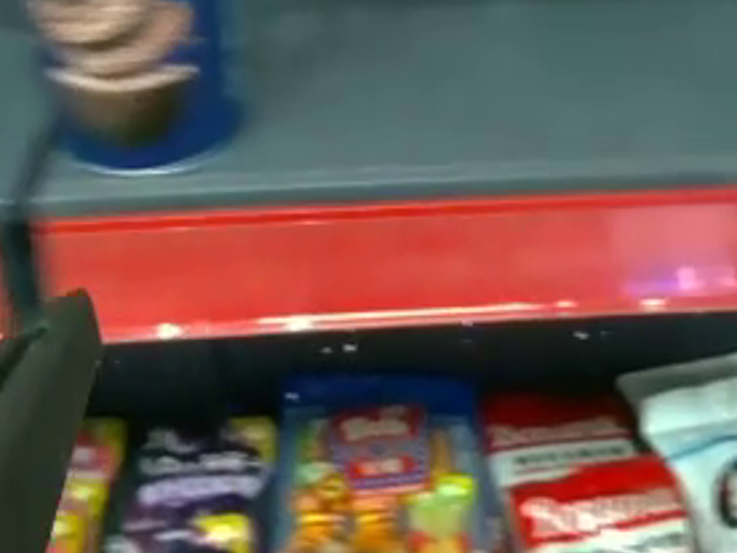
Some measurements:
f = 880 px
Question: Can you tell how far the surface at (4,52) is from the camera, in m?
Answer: 0.371 m

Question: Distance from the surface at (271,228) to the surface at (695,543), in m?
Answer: 0.478 m

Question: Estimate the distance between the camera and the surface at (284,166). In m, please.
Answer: 0.294 m

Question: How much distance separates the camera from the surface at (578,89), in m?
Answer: 0.335 m

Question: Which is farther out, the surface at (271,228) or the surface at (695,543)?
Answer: the surface at (695,543)

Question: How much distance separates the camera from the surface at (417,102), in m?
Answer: 0.328 m

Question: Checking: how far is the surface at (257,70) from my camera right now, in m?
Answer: 0.351 m

